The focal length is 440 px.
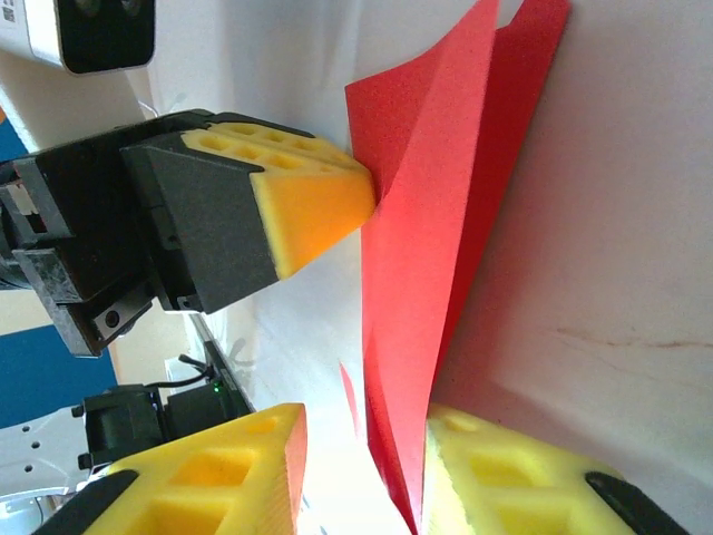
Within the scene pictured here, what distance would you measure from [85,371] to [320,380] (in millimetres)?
611

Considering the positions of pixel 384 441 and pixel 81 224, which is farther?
pixel 384 441

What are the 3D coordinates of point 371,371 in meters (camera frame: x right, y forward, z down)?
(0.006, 0.164, 0.039)

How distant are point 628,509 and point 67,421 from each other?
1.499ft

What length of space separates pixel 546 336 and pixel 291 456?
0.064m

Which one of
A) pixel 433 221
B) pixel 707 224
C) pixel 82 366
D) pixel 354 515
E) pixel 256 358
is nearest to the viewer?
pixel 707 224

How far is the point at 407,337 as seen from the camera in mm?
141

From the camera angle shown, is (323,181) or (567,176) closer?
(567,176)

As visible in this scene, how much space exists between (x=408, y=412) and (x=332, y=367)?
83 millimetres

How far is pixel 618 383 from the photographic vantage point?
8.9 cm

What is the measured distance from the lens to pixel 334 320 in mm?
209

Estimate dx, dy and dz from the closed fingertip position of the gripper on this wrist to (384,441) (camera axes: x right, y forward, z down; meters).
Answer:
(0.010, 0.065, 0.030)

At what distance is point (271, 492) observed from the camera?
0.063 m

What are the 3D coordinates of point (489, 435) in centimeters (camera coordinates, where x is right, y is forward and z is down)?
(2.3, 7.5, 2.9)

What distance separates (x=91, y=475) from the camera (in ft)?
1.244

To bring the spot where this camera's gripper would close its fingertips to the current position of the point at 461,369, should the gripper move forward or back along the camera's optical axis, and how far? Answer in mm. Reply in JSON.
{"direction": "forward", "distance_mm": 38}

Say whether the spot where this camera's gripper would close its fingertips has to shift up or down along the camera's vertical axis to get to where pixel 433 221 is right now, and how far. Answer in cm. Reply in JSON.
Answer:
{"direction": "up", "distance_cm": 4.7}

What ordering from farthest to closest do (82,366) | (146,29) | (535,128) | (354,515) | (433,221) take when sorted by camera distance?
(82,366) > (354,515) > (146,29) > (433,221) > (535,128)

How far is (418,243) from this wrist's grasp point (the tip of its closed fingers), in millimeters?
57

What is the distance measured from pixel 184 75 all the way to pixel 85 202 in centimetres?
30.9

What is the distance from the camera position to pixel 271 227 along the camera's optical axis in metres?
0.129

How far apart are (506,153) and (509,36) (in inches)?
0.96

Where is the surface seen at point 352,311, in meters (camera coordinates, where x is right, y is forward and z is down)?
(-0.001, 0.190, 0.019)

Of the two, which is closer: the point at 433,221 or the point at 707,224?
the point at 707,224

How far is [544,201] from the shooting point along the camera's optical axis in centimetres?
9.6

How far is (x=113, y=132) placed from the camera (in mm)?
138

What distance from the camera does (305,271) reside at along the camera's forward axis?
228mm
